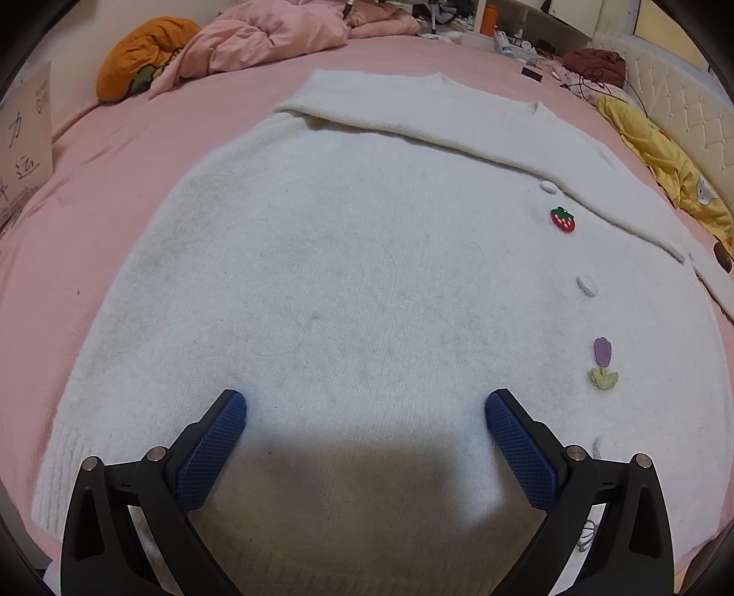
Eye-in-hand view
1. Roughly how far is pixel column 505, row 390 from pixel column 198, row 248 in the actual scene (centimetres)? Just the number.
15.1
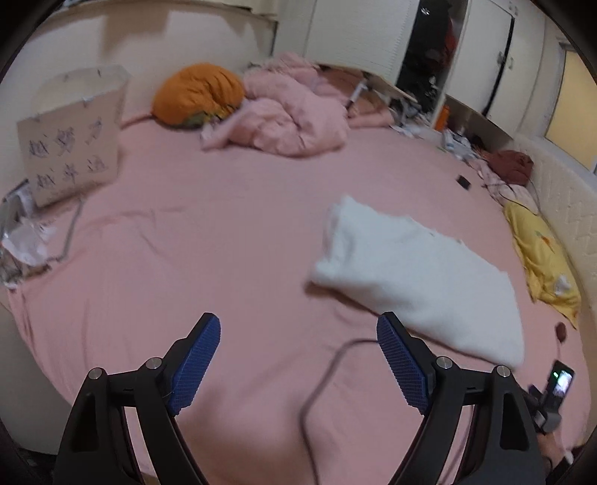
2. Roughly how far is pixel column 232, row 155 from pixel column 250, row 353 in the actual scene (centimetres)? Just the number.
50.8
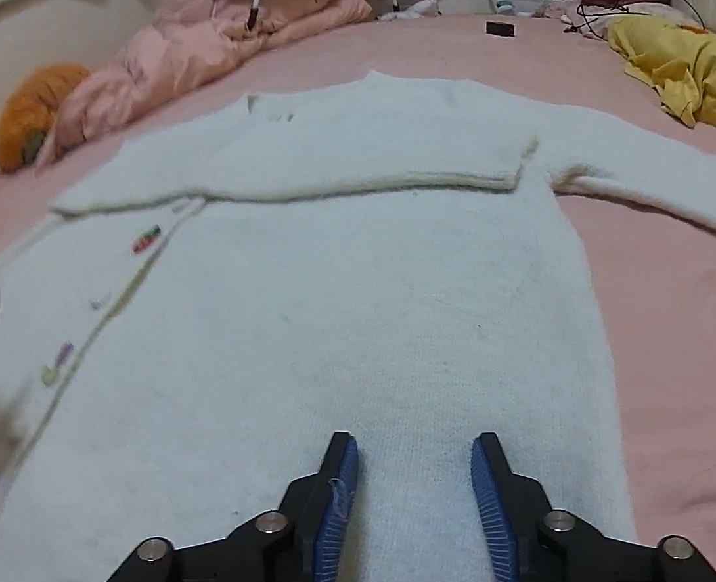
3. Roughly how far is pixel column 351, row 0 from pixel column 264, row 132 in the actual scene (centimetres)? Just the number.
112.6
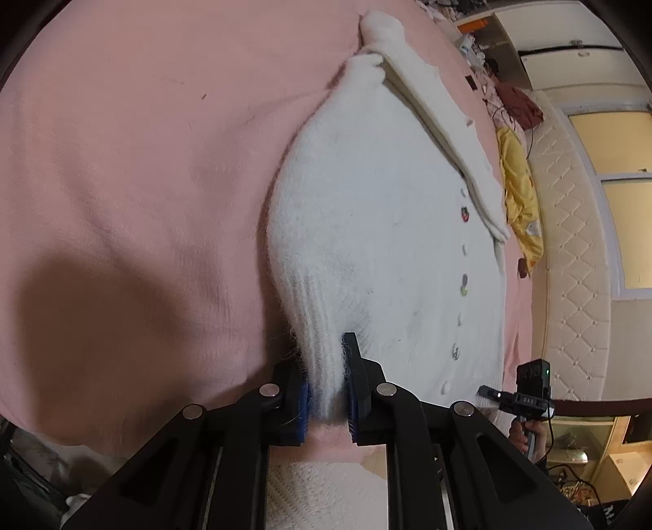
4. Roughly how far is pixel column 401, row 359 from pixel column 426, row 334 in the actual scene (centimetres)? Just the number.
4.4
